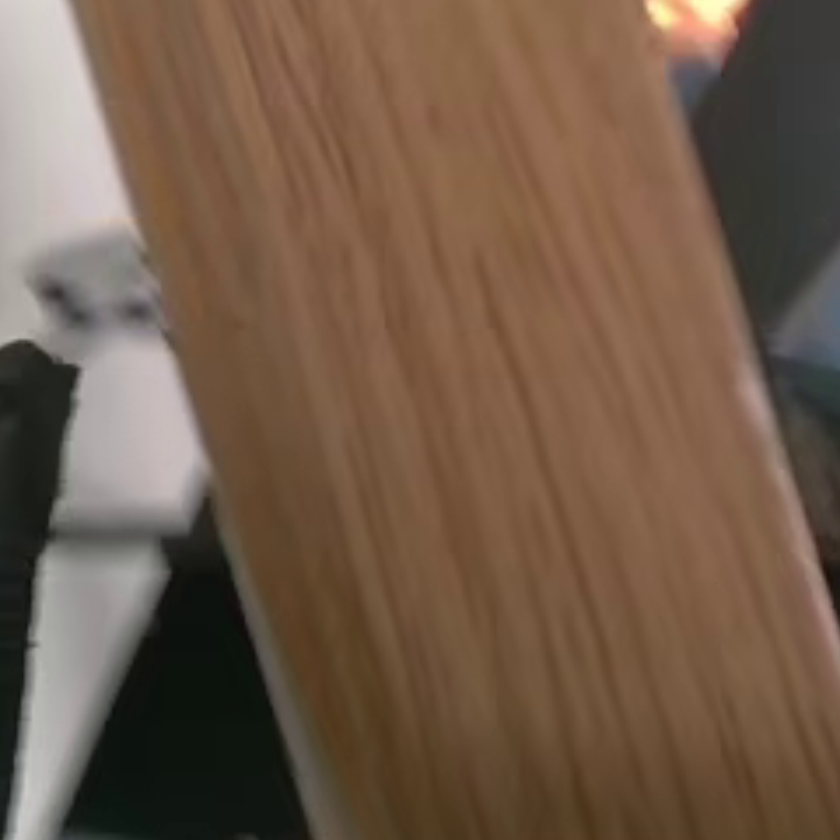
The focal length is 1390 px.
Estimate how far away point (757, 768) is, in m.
0.071
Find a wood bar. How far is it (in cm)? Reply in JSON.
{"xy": [603, 824], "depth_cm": 7.3}
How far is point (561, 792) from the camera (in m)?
0.073
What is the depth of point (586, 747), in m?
0.073
